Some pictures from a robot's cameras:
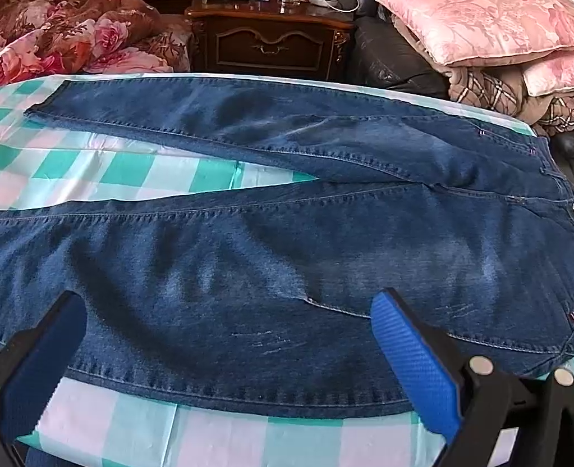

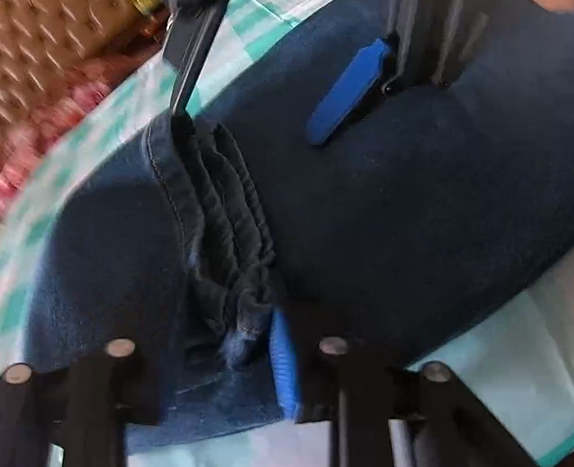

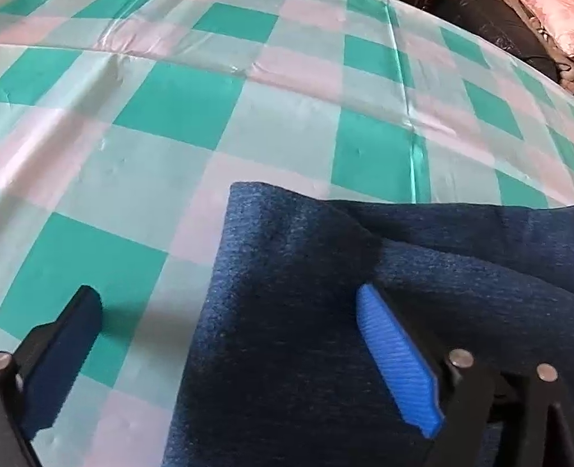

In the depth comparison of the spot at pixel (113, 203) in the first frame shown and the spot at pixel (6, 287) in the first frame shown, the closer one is the spot at pixel (6, 287) in the first frame shown.
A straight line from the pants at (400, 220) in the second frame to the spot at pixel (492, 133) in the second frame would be 5.2 cm long.
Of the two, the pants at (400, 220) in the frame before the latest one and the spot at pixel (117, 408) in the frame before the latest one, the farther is the pants at (400, 220) in the frame before the latest one.
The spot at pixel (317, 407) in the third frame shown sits 9.9 cm from the camera.
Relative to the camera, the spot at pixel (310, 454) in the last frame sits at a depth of 9.2 cm.
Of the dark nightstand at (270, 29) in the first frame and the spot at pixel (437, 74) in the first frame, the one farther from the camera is the dark nightstand at (270, 29) in the first frame.
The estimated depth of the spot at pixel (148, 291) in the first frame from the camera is 29.1 cm.
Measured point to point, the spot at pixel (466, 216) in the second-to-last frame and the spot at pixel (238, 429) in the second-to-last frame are 10.7 cm apart.
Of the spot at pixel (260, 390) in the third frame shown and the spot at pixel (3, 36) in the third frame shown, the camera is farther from the spot at pixel (3, 36) in the third frame shown.
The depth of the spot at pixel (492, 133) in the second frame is 11.4 cm.
